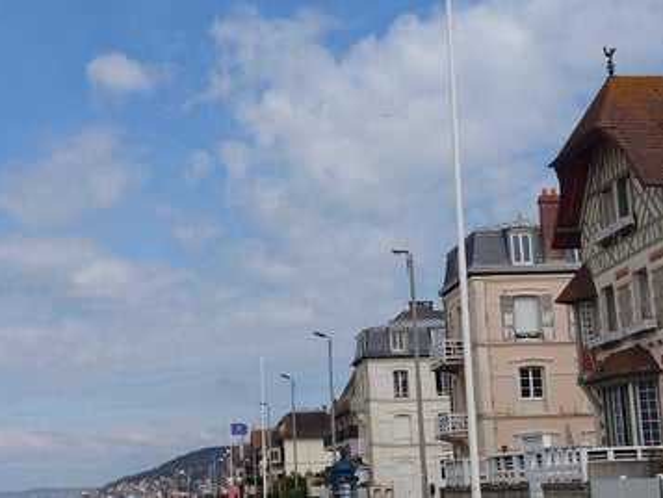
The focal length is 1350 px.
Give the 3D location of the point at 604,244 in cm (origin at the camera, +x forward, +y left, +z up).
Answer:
(3685, -737, 13)

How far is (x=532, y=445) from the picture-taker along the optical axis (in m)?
33.1

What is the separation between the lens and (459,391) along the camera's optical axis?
185 feet

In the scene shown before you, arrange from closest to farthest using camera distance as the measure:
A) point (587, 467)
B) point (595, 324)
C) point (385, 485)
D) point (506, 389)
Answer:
point (587, 467) → point (595, 324) → point (506, 389) → point (385, 485)

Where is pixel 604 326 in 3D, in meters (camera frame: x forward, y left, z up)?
(37.26, -7.45, -2.11)

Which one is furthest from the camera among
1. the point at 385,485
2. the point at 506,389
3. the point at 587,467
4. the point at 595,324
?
the point at 385,485

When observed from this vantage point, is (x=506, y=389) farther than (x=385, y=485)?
No

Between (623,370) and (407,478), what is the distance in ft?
82.7

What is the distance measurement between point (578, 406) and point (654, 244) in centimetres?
2180

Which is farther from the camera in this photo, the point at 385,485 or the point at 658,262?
the point at 385,485

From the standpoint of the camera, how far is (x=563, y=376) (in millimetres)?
54327

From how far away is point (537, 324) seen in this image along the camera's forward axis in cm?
5518

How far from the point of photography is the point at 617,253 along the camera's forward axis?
3605 centimetres

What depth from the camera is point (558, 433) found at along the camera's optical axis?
52892 mm

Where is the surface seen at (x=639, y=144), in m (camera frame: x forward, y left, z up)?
(33.10, -7.47, 2.54)

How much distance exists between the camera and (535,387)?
54.6 metres

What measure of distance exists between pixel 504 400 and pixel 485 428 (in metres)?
1.51

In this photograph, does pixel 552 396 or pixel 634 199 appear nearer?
pixel 634 199

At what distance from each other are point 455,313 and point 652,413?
22197mm

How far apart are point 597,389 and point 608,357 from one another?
37.7 inches

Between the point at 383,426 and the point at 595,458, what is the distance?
41639 millimetres

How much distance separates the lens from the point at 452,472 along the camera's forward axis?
124ft

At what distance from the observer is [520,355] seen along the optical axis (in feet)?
179
